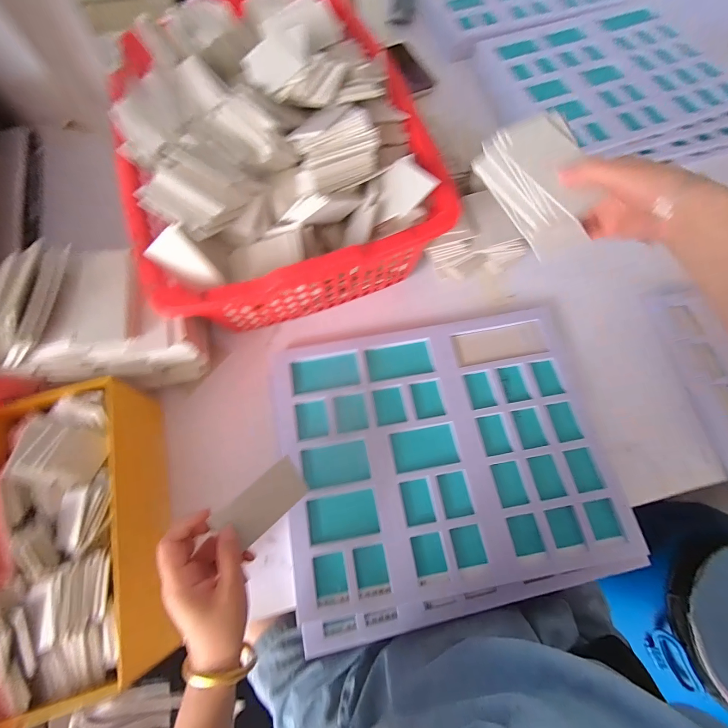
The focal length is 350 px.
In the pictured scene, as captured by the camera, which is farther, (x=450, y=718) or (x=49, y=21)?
(x=49, y=21)

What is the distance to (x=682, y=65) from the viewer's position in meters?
0.690

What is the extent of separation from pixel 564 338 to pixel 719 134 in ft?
1.785

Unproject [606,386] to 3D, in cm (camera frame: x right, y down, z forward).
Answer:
(36.1, 3.4, 52.1)

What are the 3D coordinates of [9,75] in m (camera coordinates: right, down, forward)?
(-0.629, -0.512, 0.622)

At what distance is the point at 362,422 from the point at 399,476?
86 millimetres

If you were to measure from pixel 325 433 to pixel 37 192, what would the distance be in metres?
0.701

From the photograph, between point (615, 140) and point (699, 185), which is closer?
point (699, 185)

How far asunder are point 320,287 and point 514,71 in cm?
62.2

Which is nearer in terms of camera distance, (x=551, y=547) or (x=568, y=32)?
(x=551, y=547)

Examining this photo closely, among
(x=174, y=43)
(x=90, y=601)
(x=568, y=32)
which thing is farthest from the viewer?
(x=568, y=32)

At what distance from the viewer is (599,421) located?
1.726ft

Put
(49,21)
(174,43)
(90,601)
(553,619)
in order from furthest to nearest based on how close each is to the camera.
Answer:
(49,21), (174,43), (553,619), (90,601)

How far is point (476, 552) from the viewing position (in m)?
0.434

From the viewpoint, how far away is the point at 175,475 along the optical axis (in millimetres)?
542

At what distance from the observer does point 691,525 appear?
24.10 inches

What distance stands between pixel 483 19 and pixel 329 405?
0.885 metres

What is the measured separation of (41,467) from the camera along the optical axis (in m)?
0.374

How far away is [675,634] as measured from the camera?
595 millimetres

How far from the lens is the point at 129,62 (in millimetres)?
515

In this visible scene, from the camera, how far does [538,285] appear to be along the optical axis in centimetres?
55.1

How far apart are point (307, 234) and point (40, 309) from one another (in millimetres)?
319

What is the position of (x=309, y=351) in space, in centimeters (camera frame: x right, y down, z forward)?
(-8.6, -2.0, 55.1)
